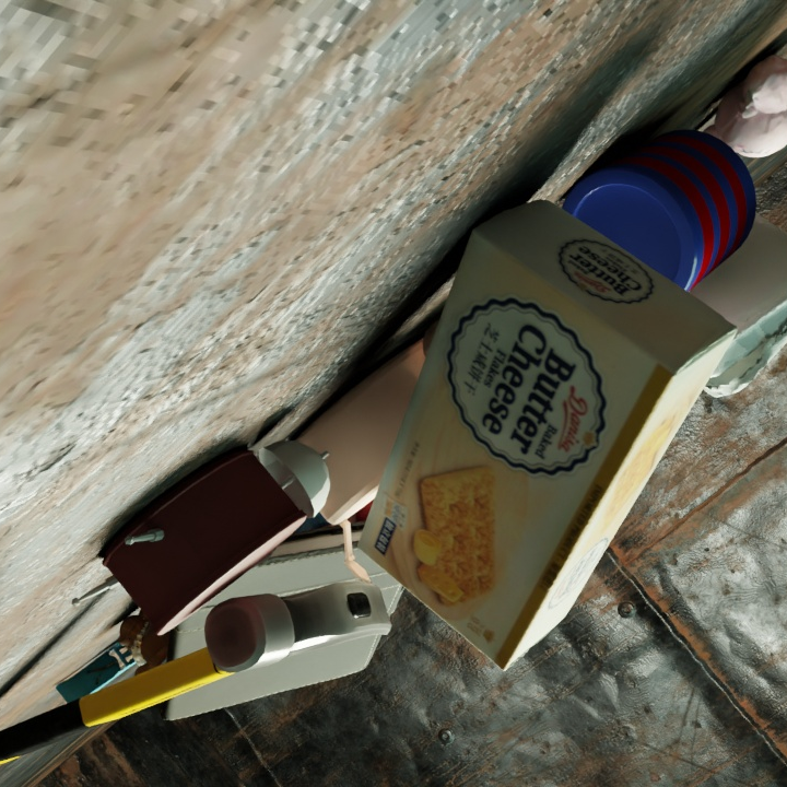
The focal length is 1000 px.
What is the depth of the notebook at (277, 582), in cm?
70.1
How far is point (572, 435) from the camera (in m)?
0.436
